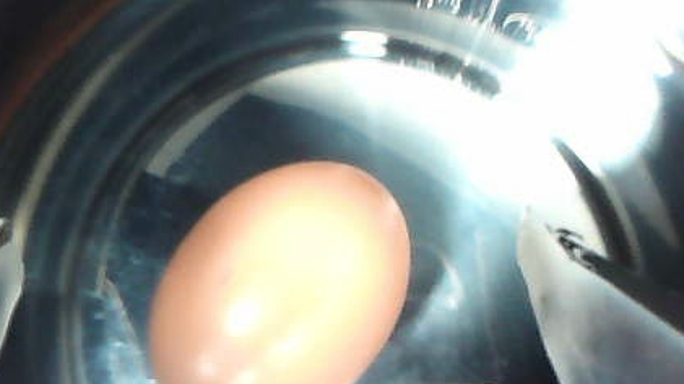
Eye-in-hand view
What's the straight-line gap from fingertip to the egg?
=> 0.4 inches
